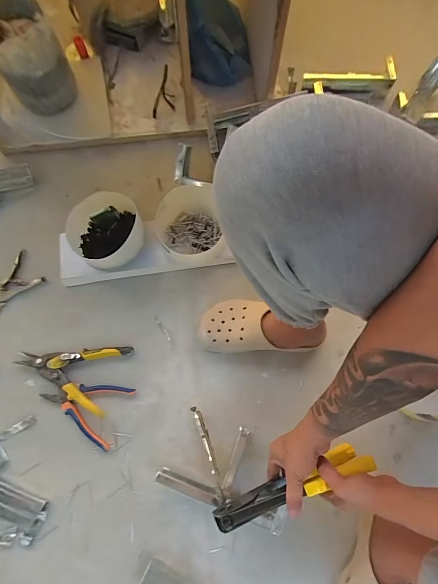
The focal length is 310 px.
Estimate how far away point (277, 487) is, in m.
0.463
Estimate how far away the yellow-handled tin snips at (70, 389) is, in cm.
62.9
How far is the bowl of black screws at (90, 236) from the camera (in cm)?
67.9
